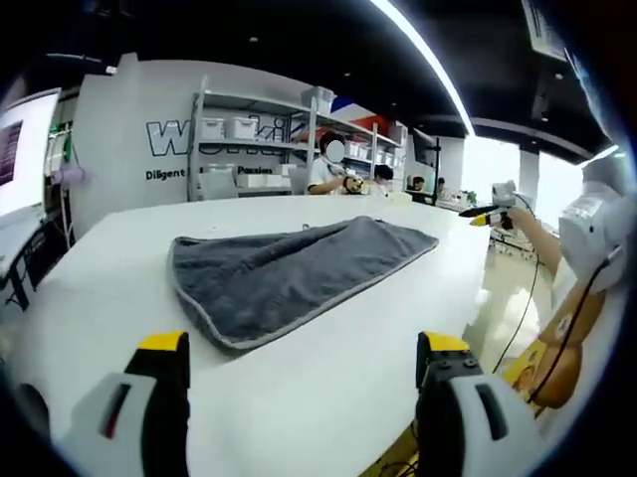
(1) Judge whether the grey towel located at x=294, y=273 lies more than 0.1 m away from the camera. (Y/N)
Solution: Y
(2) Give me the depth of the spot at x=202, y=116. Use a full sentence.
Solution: The camera sees the spot at x=202, y=116 at a depth of 2.101 m.
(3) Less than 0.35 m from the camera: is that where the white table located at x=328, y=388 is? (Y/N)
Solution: Y
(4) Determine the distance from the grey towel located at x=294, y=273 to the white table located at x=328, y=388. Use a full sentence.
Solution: The 3D distance between the grey towel located at x=294, y=273 and the white table located at x=328, y=388 comes to 0.200 m.
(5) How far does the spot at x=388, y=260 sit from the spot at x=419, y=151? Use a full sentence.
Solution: Between the spot at x=419, y=151 and the spot at x=388, y=260, the distance is 2.032 m.
